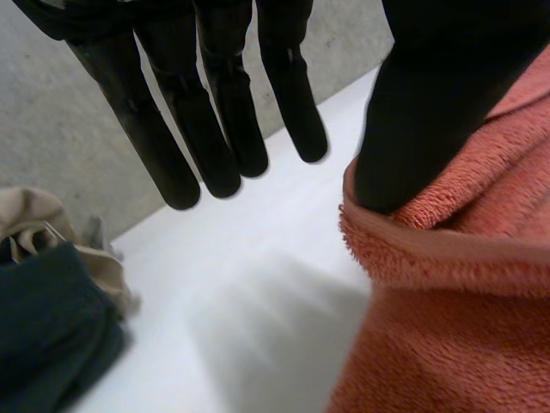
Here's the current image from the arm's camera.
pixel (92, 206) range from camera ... 60.1cm
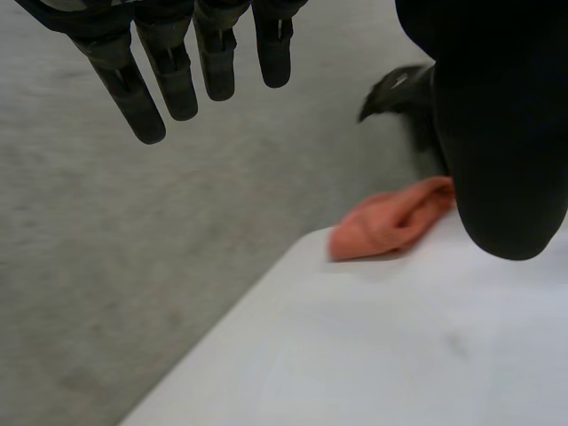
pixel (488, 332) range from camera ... 35.4cm
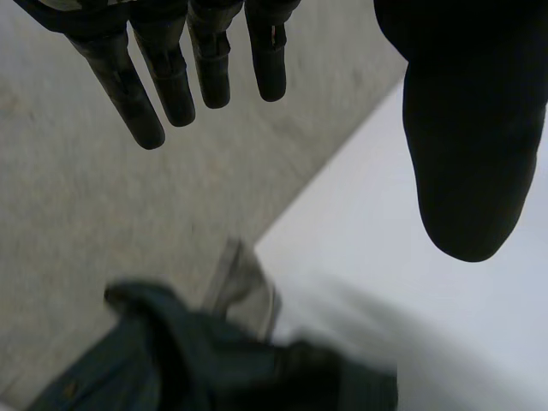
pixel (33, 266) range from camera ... 48.0cm
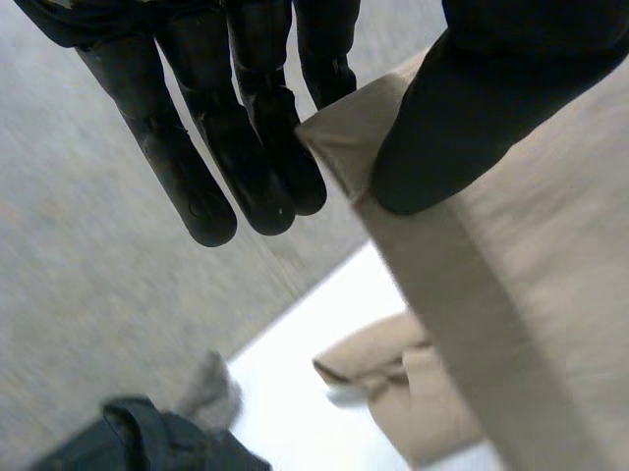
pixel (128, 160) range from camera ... 68.5cm
